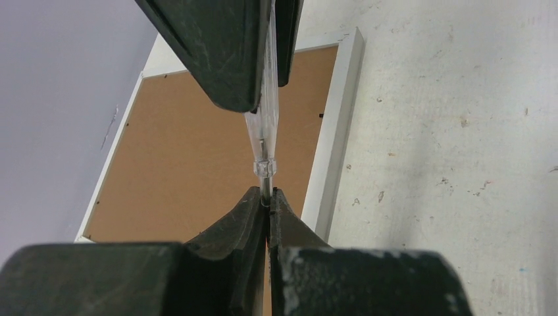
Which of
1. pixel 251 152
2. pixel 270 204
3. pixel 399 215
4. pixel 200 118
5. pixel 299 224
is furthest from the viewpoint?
pixel 200 118

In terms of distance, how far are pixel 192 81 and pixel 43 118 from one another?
29.9 centimetres

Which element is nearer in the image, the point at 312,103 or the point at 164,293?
the point at 164,293

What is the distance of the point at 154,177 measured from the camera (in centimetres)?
43.3

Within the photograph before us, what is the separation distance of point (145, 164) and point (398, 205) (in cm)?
38.4

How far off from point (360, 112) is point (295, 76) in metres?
0.093

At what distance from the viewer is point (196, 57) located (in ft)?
0.268

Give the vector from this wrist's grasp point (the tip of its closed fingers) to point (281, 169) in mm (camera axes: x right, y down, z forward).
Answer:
(9, -8, 161)

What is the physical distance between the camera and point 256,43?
7.7 centimetres

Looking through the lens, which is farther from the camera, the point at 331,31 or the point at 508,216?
the point at 331,31

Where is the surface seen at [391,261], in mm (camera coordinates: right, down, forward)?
(13, 11, 32)

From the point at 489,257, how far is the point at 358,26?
0.906 ft

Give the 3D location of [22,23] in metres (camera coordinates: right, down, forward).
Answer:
(-0.429, -0.232, 0.475)

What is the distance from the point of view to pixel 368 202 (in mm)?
271

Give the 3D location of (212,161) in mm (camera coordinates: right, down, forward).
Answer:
(-84, 0, 373)

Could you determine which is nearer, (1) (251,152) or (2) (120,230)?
(1) (251,152)

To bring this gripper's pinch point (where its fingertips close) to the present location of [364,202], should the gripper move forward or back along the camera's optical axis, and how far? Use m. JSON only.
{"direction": "forward", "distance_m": 0.123}

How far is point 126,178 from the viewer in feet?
1.560

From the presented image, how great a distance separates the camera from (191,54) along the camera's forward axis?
82 millimetres

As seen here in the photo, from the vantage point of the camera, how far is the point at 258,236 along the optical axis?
4.22 inches

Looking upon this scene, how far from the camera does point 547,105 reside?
220mm

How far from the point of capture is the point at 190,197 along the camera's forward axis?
1.228 ft

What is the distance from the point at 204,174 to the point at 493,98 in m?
0.320

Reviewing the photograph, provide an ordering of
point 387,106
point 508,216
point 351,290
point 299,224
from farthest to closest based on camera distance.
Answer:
point 387,106 → point 508,216 → point 299,224 → point 351,290

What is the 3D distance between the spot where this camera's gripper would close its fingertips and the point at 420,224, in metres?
0.161

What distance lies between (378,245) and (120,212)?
396 mm

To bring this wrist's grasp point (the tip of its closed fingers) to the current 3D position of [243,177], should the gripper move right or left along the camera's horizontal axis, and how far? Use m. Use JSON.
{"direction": "left", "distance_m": 0.035}
